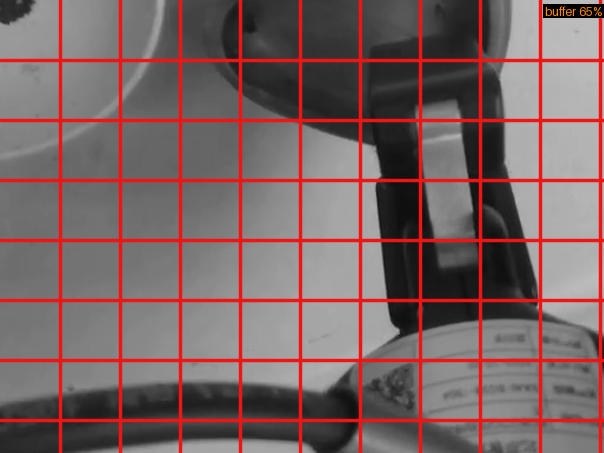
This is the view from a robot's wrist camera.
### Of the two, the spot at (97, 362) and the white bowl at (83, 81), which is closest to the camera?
the white bowl at (83, 81)

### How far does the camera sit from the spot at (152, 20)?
0.231 m

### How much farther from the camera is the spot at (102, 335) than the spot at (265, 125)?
0.063 m

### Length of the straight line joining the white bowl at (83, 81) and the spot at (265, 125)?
0.096 m

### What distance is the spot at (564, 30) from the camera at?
0.332 m

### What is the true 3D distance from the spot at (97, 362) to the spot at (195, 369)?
0.055 m

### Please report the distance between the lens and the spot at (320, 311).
0.419 m

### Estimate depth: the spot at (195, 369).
0.427 m

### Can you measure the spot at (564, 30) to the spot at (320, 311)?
0.199 m

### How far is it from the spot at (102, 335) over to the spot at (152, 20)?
0.210 m

